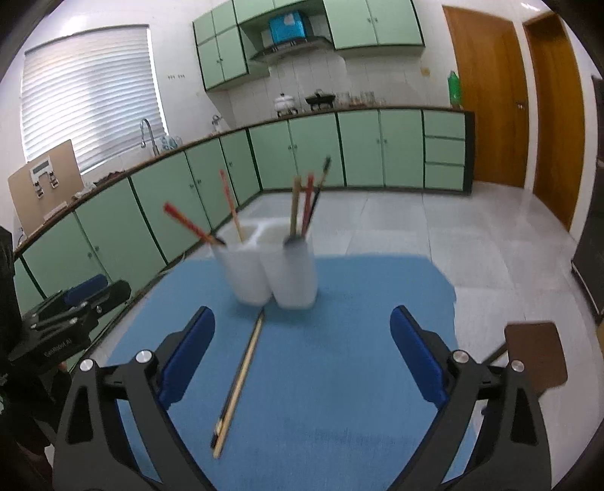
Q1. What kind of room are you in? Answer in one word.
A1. Kitchen

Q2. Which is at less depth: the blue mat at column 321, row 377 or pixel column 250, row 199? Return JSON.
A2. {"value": "blue mat at column 321, row 377"}

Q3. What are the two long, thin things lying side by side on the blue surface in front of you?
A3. They are two thin sticks that look like pencils or chopsticks.

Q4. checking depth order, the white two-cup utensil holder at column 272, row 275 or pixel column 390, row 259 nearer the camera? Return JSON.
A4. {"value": "white two-cup utensil holder at column 272, row 275"}

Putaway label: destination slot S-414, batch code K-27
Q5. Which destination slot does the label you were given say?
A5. Slot S-414

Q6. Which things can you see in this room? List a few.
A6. Green cabinets, a window with blinds, wooden doors, a white holder, thin sticks, a brown stool or chair

